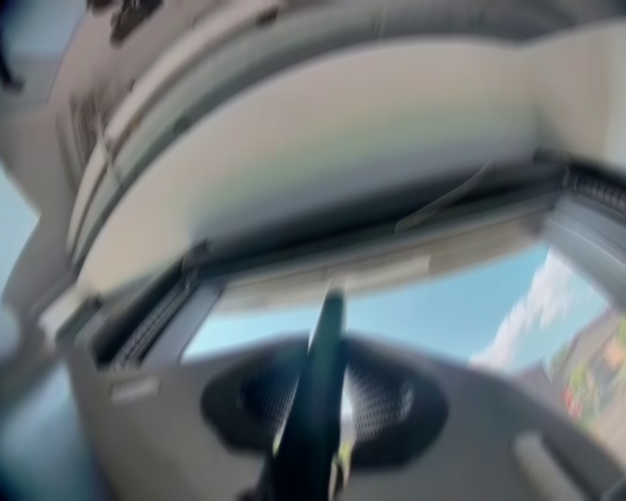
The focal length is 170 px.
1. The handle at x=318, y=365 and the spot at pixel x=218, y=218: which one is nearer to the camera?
The handle at x=318, y=365.
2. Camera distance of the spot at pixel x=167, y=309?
Approximately 10.7 in.
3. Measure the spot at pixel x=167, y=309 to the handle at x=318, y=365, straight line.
Approximately 13.0 in.
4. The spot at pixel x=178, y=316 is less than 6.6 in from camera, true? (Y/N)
N.
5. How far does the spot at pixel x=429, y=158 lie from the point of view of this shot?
Approximately 10.4 in.
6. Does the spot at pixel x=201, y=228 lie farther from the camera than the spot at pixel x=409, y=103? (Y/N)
Y.
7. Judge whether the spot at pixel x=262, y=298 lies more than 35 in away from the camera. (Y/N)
N.
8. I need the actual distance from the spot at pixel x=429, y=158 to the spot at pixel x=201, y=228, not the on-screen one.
Approximately 21.0 in.
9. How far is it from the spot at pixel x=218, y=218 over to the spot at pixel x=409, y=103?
Approximately 18.0 in.
